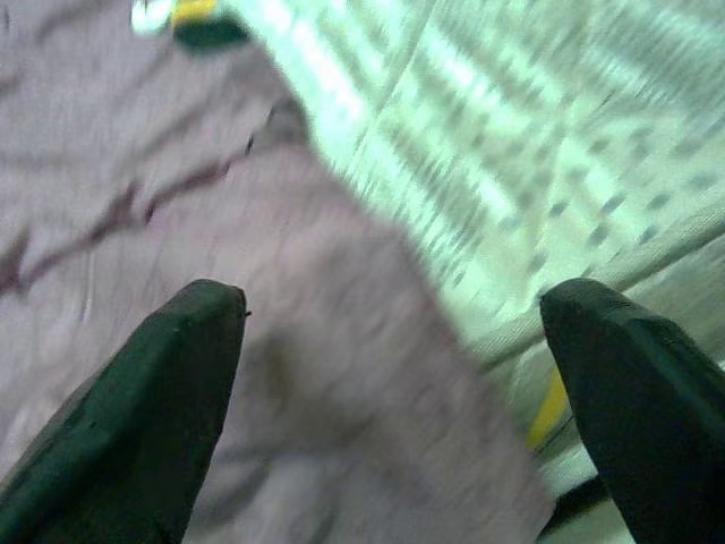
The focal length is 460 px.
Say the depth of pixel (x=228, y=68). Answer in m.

0.261m

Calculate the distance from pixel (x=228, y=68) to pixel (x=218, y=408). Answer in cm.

22.9cm

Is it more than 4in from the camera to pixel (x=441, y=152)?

yes

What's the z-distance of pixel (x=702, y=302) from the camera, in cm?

15.9cm

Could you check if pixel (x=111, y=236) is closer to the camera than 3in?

no

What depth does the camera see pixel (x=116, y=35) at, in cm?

29.9cm

